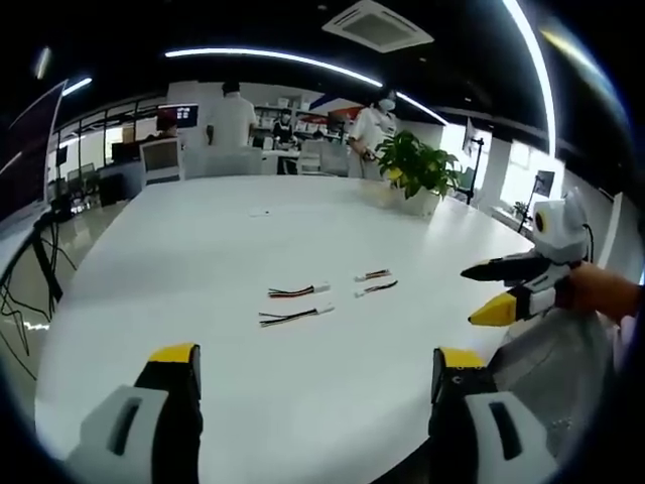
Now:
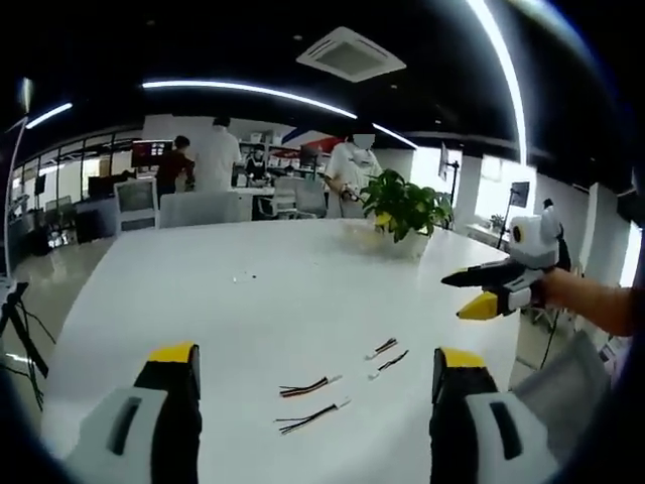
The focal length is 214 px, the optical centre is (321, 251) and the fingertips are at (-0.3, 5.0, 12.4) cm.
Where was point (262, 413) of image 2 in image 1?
[248, 308]
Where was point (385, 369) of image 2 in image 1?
[372, 291]
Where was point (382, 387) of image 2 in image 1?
[367, 306]
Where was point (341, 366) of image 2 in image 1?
[330, 279]
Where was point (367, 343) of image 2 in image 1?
[359, 268]
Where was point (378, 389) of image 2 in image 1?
[363, 306]
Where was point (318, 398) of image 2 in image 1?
[302, 302]
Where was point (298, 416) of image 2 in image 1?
[280, 314]
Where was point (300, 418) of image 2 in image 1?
[282, 316]
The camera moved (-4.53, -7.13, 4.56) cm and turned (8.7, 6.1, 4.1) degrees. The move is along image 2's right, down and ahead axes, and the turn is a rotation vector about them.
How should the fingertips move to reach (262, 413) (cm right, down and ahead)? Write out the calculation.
In image 1: (248, 308)
Lens distortion: too large to triangulate
Depth by eye ≈ 19.2 cm
Right of the camera ≈ -7.0 cm
Down from the camera ≈ 19.3 cm
Offset = (right, down, depth) - fingertips = (-7.0, 19.3, 19.2) - (-0.3, 5.0, 12.4) = (-6.7, 14.3, 6.8) cm
Would closing now pinch that exact spot? no
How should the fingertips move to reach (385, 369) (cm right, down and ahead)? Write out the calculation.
In image 1: (372, 291)
Lens distortion: too large to triangulate
Depth by eye ≈ 28.3 cm
Right of the camera ≈ 10.0 cm
Down from the camera ≈ 18.3 cm
Offset = (right, down, depth) - fingertips = (10.0, 18.3, 28.3) - (-0.3, 5.0, 12.4) = (10.3, 13.3, 15.9) cm
Would closing now pinch that exact spot? no
